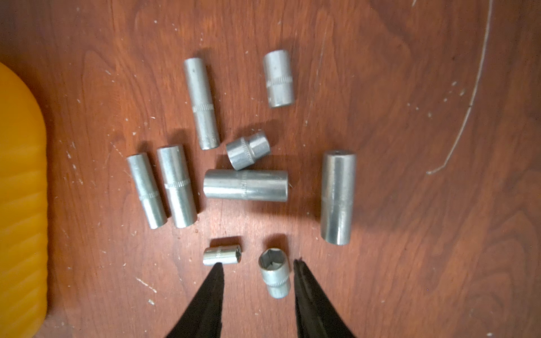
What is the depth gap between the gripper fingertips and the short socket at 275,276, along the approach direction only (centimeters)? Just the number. 0.9
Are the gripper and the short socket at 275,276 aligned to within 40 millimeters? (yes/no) yes
